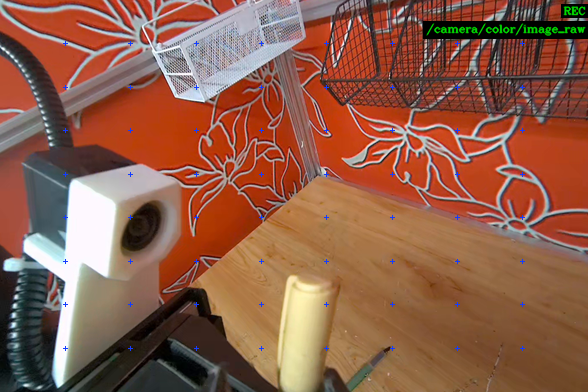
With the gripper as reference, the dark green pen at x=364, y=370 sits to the right.
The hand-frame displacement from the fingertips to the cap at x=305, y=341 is zero inches to the right, one inch up and zero inches back.
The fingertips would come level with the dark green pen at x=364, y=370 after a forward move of nine inches.
